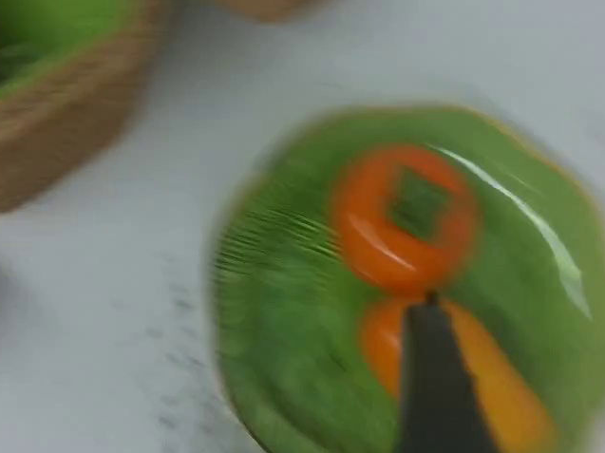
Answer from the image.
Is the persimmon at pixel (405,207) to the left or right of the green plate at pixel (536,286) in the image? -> left
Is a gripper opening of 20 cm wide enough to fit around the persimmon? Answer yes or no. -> yes
